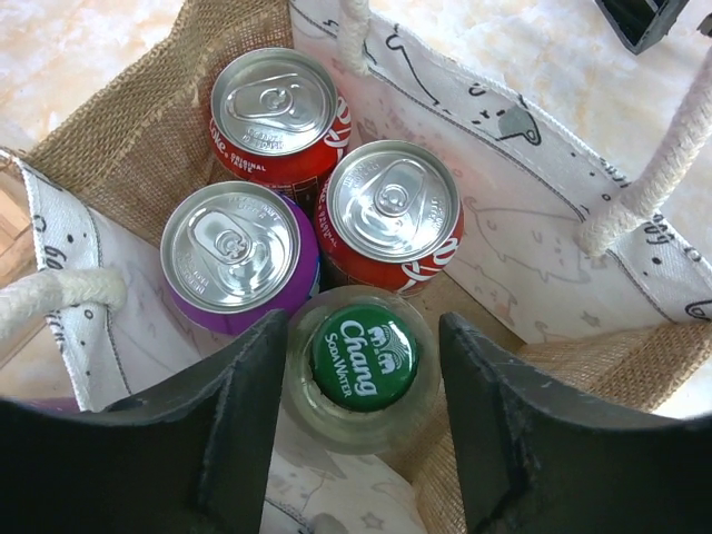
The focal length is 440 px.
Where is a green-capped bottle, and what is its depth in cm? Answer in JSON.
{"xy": [362, 373], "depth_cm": 13.5}
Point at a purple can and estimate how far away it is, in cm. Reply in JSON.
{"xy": [238, 245], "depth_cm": 16.7}
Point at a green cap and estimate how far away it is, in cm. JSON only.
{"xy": [364, 350], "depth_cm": 13.5}
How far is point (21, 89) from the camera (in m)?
0.31
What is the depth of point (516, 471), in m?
0.07
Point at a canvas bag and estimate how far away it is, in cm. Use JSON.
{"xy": [115, 145], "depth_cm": 16.6}
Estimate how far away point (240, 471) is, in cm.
9.4
